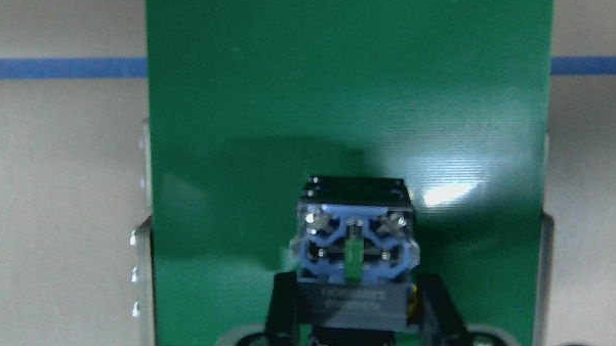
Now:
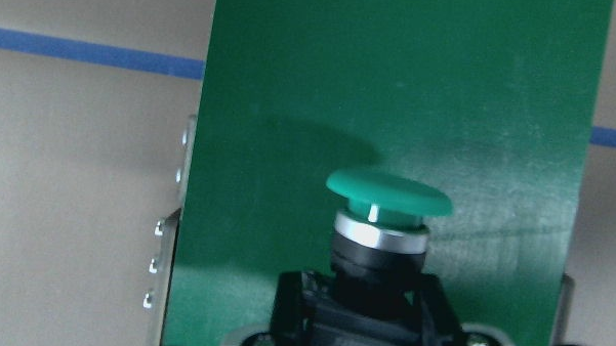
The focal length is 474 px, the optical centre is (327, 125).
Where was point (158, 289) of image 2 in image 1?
[143, 296]
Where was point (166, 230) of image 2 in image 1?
[140, 239]
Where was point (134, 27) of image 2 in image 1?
[78, 34]
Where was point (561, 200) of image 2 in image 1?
[528, 140]
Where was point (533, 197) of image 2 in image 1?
[500, 141]
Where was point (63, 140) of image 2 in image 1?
[30, 161]
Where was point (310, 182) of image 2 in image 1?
[275, 165]
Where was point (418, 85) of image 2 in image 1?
[368, 49]
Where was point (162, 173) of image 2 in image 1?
[136, 177]
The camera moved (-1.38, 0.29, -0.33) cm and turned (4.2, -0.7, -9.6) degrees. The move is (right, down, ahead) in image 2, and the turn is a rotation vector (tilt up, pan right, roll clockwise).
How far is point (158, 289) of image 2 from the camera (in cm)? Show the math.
Same point in image 1: (143, 296)
Lens distortion: small
With the camera's turn undone = (143, 296) rotated by (-4.2, 0.7, 9.6) degrees = (115, 301)
Disparity in x = 115 − 158 = -43 px
Pixels from centre = 115 − 327 = -212 px
Depth = (focal length × move right − pixels from centre × move ahead) ÷ disparity = (474 × (-1.38) − (-212) × (-0.33)) ÷ (-43) = (-654.12 − 69.96) ÷ (-43) = -724.08 ÷ (-43) = 16.8 cm
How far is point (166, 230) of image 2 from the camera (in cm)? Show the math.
Same point in image 1: (140, 239)
Lens distortion: small
With the camera's turn undone = (140, 239) rotated by (-4.2, 0.7, 9.6) degrees = (124, 243)
Disparity in x = 124 − 166 = -42 px
Pixels from centre = 124 − 327 = -203 px
Depth = (focal length × move right − pixels from centre × move ahead) ÷ disparity = (474 × (-1.38) − (-203) × (-0.33)) ÷ (-42) = (-654.12 − 66.99) ÷ (-42) = -721.11 ÷ (-42) = 17.2 cm
